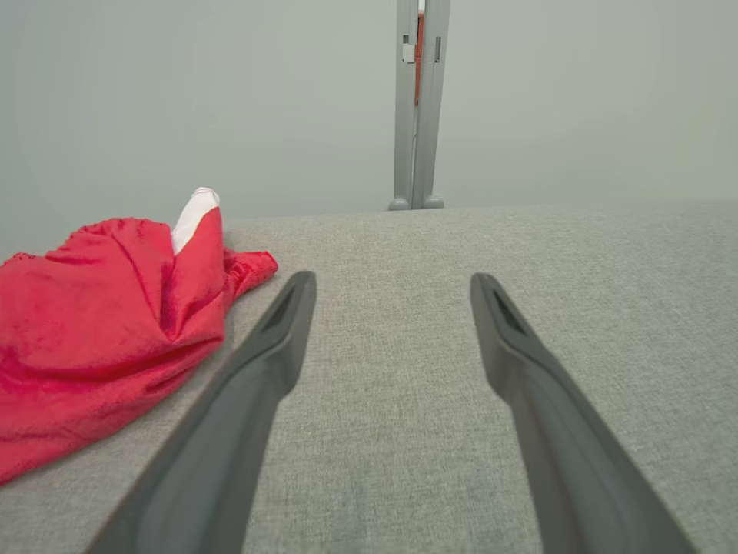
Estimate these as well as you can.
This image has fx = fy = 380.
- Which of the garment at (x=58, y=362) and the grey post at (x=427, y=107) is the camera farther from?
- The grey post, I'd say.
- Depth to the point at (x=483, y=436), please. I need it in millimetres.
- 167 millimetres, roughly.
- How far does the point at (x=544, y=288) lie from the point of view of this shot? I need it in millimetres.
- About 249 millimetres from the camera.
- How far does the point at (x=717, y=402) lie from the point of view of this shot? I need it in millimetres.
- It's about 175 millimetres away.
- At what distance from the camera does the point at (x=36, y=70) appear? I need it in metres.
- Around 0.504 metres.
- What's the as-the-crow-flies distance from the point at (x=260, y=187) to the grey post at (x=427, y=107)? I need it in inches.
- Straight line: 12.3 inches.
